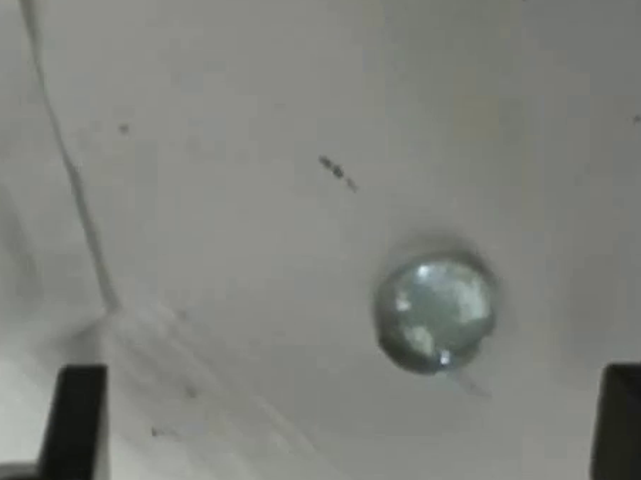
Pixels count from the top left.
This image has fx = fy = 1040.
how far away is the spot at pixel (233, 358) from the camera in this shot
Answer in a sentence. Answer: The spot at pixel (233, 358) has a depth from the camera of 17.3 cm.
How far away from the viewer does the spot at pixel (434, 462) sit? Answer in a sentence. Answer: The estimated depth of the spot at pixel (434, 462) from the camera is 18.8 cm.
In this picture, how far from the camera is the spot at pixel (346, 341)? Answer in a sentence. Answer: The camera is separated from the spot at pixel (346, 341) by 17.7 cm.
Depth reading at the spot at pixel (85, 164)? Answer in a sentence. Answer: Looking through the camera, the spot at pixel (85, 164) is about 15.7 cm away.
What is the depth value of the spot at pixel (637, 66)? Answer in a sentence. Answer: The estimated depth of the spot at pixel (637, 66) from the camera is 17.4 cm.
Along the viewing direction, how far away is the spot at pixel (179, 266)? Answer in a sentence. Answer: The spot at pixel (179, 266) has a depth from the camera of 16.6 cm.
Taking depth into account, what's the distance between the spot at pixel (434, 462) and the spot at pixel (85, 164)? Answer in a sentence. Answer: The segment joining the spot at pixel (434, 462) and the spot at pixel (85, 164) has a length of 8.2 cm.
